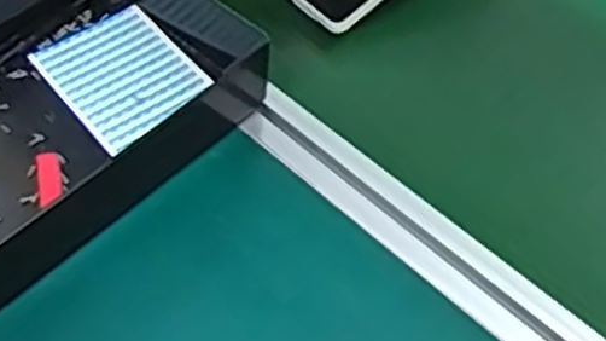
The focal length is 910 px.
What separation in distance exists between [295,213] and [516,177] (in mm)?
165

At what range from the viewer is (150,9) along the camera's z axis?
0.62 metres

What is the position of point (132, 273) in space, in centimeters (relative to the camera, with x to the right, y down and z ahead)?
(-9.4, 5.7, 49.4)

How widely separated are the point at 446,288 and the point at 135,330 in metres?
0.17

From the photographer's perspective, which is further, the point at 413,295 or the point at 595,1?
the point at 595,1

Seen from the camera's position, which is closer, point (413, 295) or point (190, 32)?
point (413, 295)

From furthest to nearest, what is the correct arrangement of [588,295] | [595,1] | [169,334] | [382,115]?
[595,1]
[382,115]
[588,295]
[169,334]

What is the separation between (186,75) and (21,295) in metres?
0.19

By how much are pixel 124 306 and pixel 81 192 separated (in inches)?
2.63

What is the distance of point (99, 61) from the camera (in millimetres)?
594

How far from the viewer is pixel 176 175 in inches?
21.12

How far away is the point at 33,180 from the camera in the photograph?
1.708 feet

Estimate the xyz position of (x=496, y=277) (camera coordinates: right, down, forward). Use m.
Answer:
(0.106, 0.059, 0.511)

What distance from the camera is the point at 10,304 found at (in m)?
0.48

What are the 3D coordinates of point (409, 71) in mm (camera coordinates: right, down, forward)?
(74, -68, 636)

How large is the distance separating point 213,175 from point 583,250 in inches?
9.25

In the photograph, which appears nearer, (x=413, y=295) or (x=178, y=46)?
(x=413, y=295)

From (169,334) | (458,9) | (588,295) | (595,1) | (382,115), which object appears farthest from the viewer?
(595,1)

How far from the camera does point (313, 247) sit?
51.5 cm

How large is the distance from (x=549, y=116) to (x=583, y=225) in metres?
0.09

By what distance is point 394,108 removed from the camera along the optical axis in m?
0.61

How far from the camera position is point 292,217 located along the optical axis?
523 millimetres

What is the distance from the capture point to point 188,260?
0.50m
